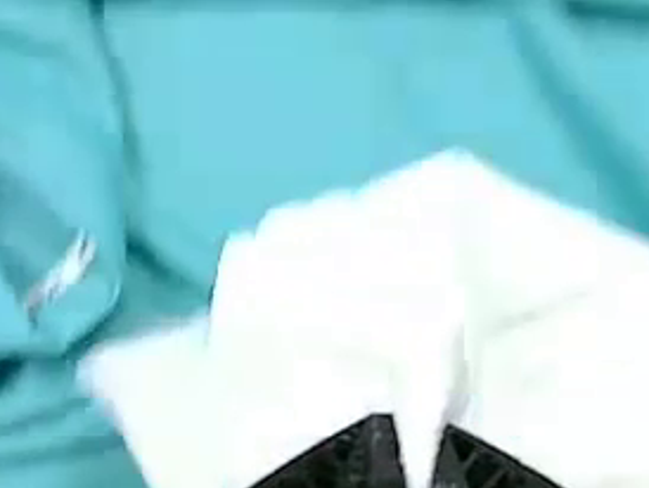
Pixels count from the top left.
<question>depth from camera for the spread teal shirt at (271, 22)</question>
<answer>About 0.291 m</answer>
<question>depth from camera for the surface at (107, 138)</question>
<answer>About 0.284 m</answer>
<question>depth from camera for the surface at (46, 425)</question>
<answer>About 0.286 m</answer>
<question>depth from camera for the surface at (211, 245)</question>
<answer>About 0.283 m</answer>
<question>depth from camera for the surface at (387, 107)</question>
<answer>About 0.288 m</answer>
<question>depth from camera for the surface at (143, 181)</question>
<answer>About 0.286 m</answer>
